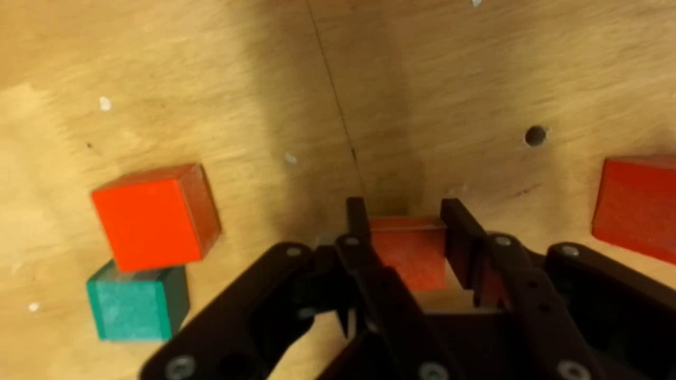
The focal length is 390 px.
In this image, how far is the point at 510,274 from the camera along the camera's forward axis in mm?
101

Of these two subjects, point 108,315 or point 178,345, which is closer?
point 178,345

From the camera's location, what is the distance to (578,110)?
16.9 cm

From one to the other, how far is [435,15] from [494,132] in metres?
0.056

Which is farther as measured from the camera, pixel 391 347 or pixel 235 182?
pixel 235 182

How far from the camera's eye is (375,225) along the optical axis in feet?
0.525

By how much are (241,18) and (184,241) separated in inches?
3.67

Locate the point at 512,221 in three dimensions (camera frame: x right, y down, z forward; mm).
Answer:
(83, 14, 185)

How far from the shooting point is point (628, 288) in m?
0.102

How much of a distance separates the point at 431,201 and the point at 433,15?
0.080 meters

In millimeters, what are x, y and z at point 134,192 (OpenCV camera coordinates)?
(-80, 0, 152)

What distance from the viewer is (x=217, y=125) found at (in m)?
0.170

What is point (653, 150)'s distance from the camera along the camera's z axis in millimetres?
174

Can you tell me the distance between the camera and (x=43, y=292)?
0.647 feet

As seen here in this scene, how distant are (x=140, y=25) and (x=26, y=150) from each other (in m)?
0.079

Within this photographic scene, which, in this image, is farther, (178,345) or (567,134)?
(567,134)

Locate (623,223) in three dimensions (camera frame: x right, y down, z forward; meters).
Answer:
(0.126, 0.014, 0.171)

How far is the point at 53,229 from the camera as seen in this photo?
0.186m

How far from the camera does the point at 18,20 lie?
0.157 m

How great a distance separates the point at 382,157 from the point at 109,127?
12.1 cm

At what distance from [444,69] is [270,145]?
3.22 inches
